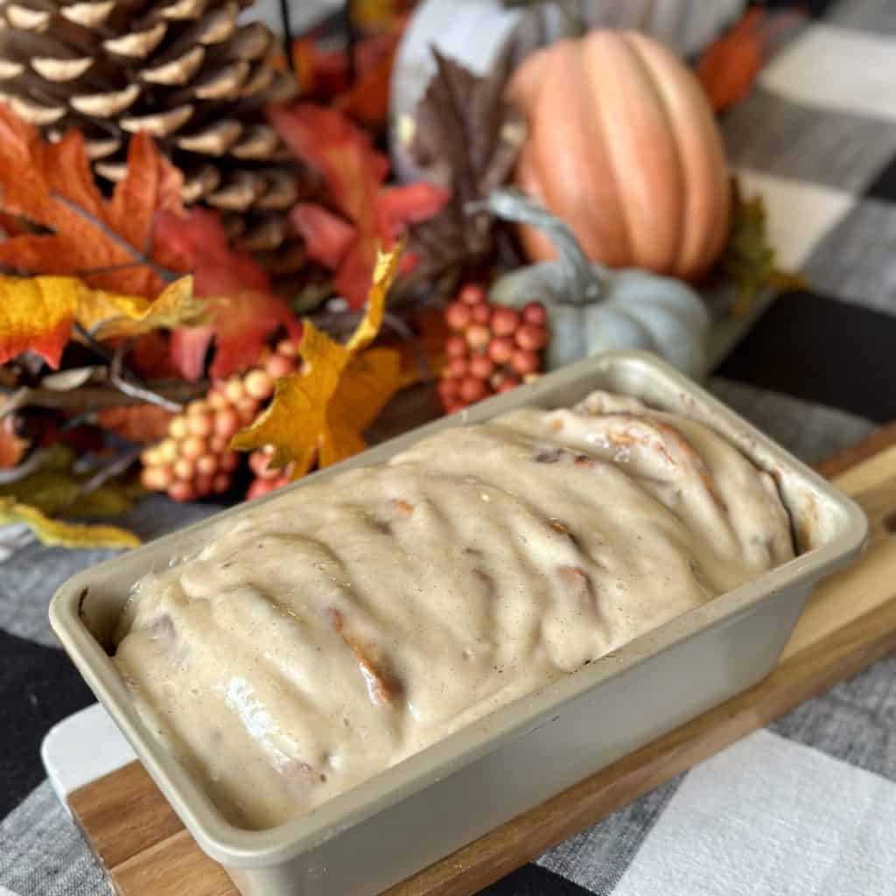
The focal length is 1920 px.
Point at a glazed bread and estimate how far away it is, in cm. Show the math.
Location: (432, 591)
Edges: (142, 715), (754, 468)
Apparent span = √((754 - 142)² + (715 - 468)²) = 660 px
Real span ≈ 19.4 cm
Depth = focal length × real span / apparent span = 1920 × 19.4 / 660 = 56.4 cm
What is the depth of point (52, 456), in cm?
70.6
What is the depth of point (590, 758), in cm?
58.0
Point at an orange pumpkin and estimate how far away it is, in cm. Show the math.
Location: (623, 154)
Edges: (556, 43), (696, 276)
Apparent span = √((696 - 556)² + (276 - 43)²) = 272 px
Real span ≈ 11.0 cm
Depth = focal length × real span / apparent span = 1920 × 11.0 / 272 = 77.6 cm
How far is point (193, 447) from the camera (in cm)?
68.7
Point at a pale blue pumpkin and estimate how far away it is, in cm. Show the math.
Location: (599, 298)
Edges: (471, 209), (705, 358)
Apparent span = √((705 - 471)² + (358 - 209)²) = 277 px
Real span ≈ 10.5 cm
Depth = focal length × real span / apparent span = 1920 × 10.5 / 277 = 72.8 cm
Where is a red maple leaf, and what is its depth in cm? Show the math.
Location: (356, 189)
Edges: (307, 103), (402, 271)
Apparent span = √((402 - 307)² + (271 - 103)²) = 193 px
Real span ≈ 7.6 cm
Depth = focal length × real span / apparent span = 1920 × 7.6 / 193 = 75.6 cm
